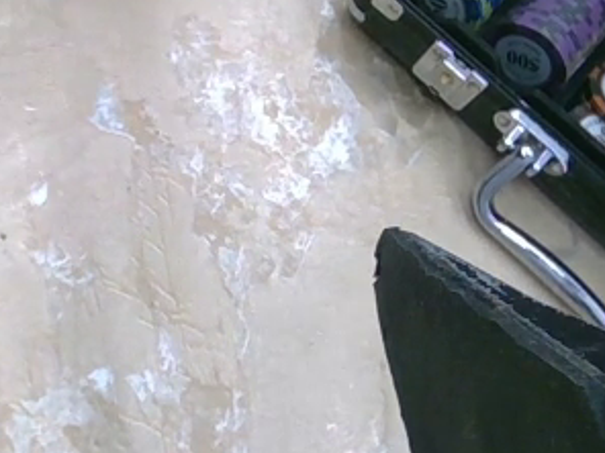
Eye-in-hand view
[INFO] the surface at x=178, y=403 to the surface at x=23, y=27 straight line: 17.1 centimeters
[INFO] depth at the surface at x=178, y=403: 33.7 centimeters
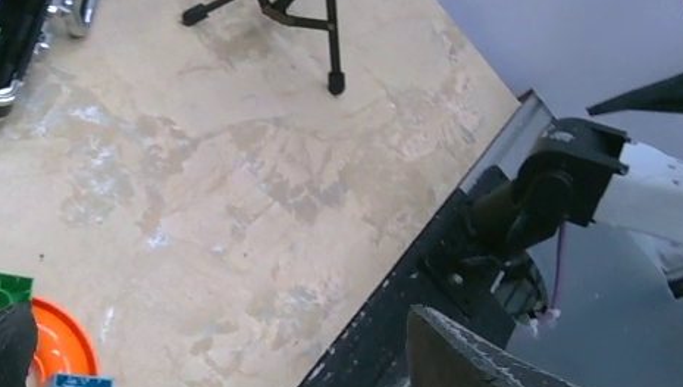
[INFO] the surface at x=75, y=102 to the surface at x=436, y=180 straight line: 36.6 centimeters
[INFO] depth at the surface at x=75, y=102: 42.2 centimeters
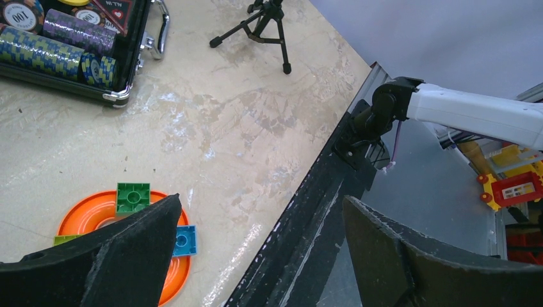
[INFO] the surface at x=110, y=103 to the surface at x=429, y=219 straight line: 64.2 centimeters
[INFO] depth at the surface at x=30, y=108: 30.1 centimeters
